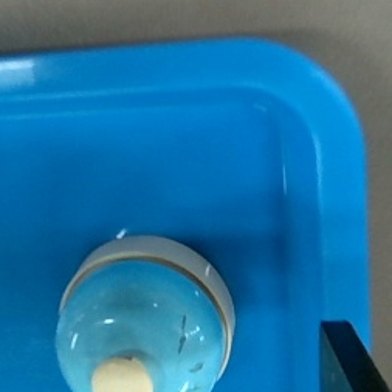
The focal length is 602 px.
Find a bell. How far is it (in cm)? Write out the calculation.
Pixel: (144, 327)
Opposite edges: (56, 332), (232, 332)
Apparent size = 232 - 56 = 176 px
True size ~ 6.1 cm
Distance from the camera = focal length * true size / apparent size = 602 * 6.1 / 176 = 20.9 cm
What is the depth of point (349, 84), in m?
0.200
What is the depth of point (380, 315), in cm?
21.6
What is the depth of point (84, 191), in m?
0.222
